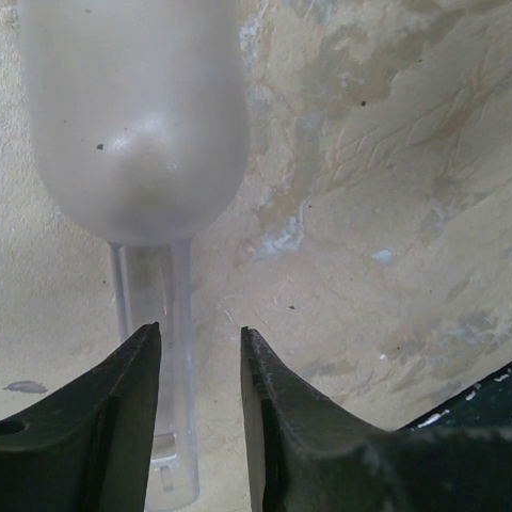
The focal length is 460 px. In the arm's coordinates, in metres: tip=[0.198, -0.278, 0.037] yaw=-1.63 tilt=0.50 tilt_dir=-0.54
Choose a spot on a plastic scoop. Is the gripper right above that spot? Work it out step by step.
Plastic scoop: pixel (133, 63)
Spot straight below the gripper: (184, 295)
Gap right in the picture ≈ -0.014 m
Gap up in the picture ≈ 0.081 m
Picture right, in the arm's axes = (cos(yaw), sin(yaw)) = (cos(-1.63), sin(-1.63)) = (-0.059, -0.998)
Picture up, in the arm's axes = (-sin(yaw), cos(yaw)) = (0.998, -0.059)
Move = gap right · picture right + gap up · picture up = -0.014 · (-0.059, -0.998) + 0.081 · (0.998, -0.059) = (0.082, 0.009) m
Target = tip + move = (0.198, -0.278) + (0.082, 0.009) = (0.280, -0.269) m
Distance to move = √(0.082² + 0.009²) = 0.082 m
Lined up (within 0.02 m)? 0.082 ≥ 0.02, so no
